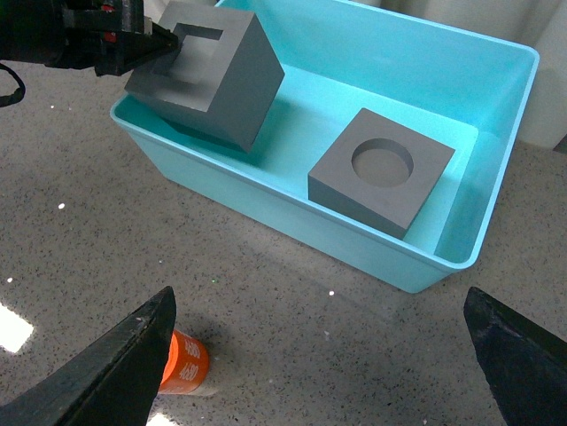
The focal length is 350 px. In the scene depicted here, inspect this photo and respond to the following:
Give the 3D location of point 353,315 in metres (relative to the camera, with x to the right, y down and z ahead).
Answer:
(0.062, 0.088, 0.315)

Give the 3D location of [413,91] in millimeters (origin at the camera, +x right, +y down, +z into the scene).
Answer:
(150, -145, 407)

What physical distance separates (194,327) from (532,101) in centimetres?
40.6

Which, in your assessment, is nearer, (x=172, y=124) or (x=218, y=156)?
(x=172, y=124)

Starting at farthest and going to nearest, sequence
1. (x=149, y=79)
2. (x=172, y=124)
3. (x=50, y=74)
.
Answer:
(x=50, y=74) > (x=172, y=124) > (x=149, y=79)

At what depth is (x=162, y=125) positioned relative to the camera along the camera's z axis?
14.53 inches

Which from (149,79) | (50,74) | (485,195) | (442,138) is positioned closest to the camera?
(485,195)

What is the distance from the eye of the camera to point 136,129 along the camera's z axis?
302 millimetres

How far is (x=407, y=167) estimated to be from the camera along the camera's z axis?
0.297m

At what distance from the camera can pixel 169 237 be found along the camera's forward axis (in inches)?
14.31

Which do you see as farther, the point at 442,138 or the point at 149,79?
the point at 442,138

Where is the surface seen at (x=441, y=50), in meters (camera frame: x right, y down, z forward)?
(0.160, -0.169, 0.355)

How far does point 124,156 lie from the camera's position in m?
0.419

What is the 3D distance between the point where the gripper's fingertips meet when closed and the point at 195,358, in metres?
0.201

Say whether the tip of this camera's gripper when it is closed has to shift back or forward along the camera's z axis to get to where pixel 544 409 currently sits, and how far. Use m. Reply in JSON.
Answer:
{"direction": "back", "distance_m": 0.027}

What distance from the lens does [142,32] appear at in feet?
0.820

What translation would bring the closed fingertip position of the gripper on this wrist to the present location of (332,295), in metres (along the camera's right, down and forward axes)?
(0.037, 0.049, 0.224)

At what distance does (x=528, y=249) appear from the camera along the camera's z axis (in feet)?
1.097

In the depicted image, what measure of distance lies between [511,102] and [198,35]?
29.3cm

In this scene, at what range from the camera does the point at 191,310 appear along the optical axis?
0.326 meters

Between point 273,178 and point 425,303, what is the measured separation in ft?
0.643

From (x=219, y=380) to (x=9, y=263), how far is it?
25.6cm

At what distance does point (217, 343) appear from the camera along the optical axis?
0.311 metres

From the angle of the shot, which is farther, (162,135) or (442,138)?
(442,138)

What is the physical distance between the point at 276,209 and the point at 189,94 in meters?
0.120

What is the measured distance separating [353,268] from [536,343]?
0.261 m

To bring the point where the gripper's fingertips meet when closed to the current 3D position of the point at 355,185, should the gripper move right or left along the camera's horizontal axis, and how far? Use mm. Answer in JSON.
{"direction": "right", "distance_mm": 50}
